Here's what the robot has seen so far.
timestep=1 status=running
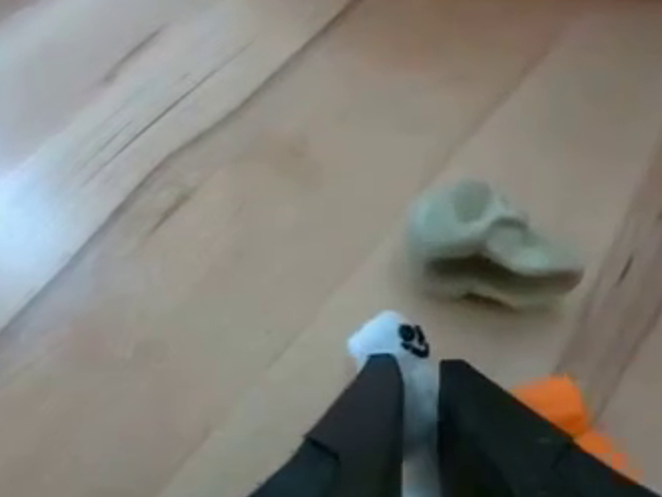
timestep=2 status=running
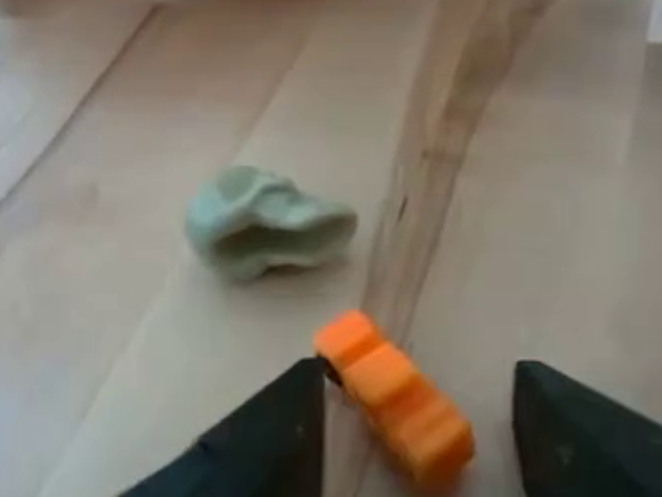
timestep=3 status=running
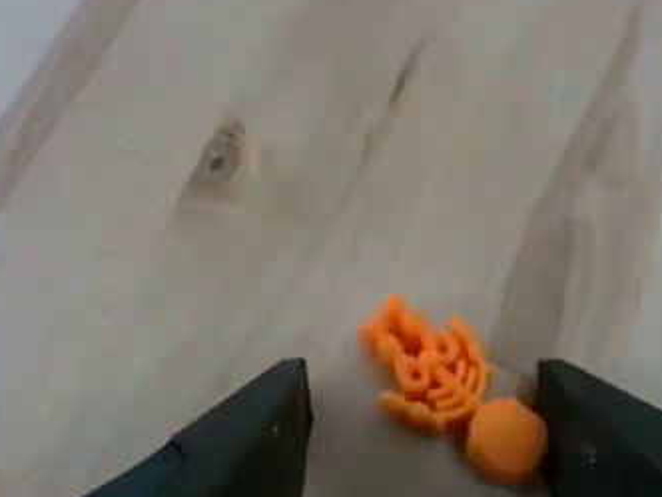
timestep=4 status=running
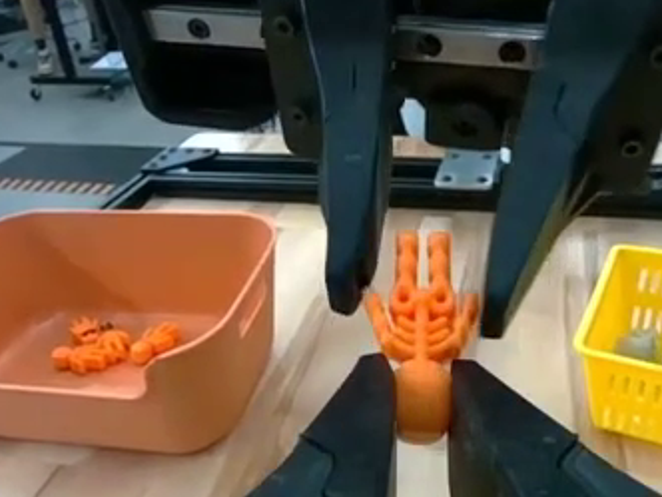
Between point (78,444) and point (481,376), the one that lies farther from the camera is point (78,444).
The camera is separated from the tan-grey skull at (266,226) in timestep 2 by 0.126 meters.
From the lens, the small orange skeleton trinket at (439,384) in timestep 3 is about 0.103 meters away.
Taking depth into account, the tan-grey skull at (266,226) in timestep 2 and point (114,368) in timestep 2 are 0.042 meters apart.
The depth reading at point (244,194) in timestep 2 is 0.127 meters.
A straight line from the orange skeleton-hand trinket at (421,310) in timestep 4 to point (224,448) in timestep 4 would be 0.265 meters long.
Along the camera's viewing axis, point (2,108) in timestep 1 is 0.176 meters out.
